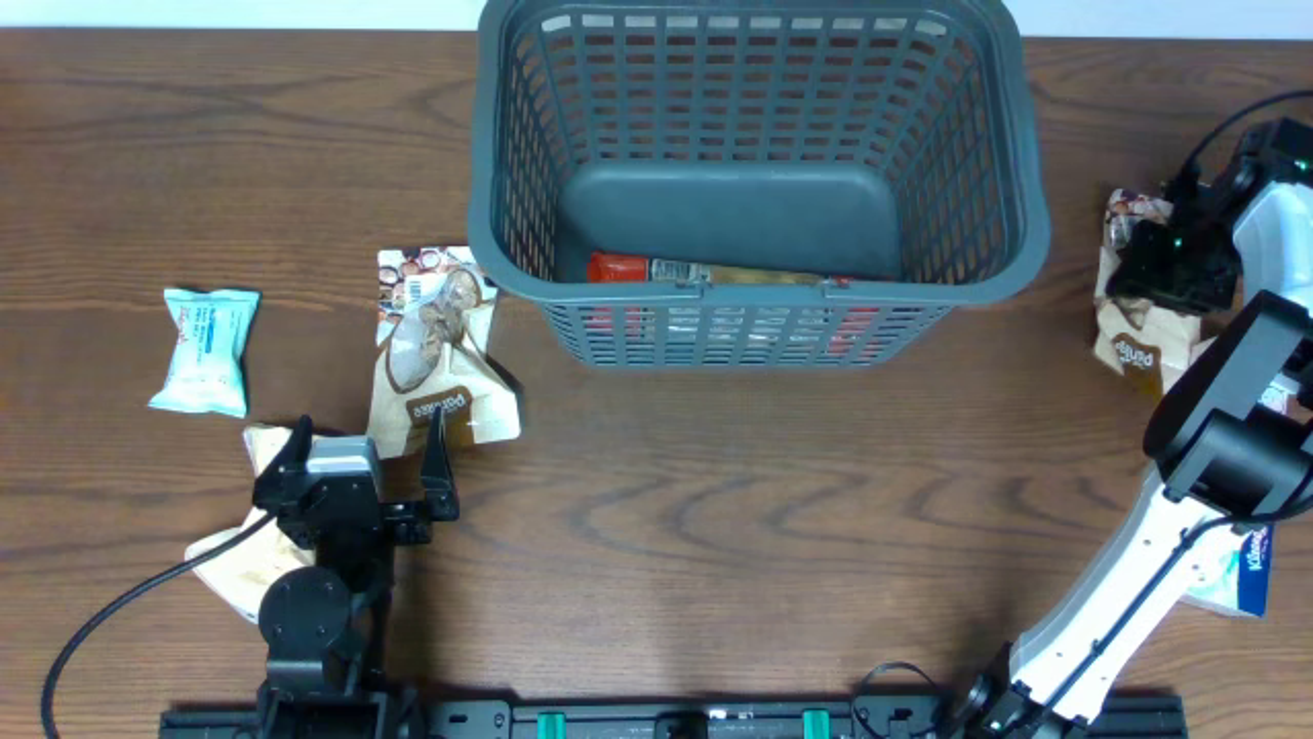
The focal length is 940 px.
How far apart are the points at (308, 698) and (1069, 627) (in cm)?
53.0
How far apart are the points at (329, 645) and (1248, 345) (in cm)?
58.7
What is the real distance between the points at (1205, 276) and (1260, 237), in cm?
16.0
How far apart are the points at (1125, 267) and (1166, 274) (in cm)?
3.5
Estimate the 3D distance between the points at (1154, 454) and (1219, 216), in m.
0.275
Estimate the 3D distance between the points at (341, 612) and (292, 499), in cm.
13.3
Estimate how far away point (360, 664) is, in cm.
64.4
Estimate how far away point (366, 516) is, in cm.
68.3
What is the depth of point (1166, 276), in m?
0.870
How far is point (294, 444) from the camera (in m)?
0.718
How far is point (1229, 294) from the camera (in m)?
0.876
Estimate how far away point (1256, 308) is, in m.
0.564
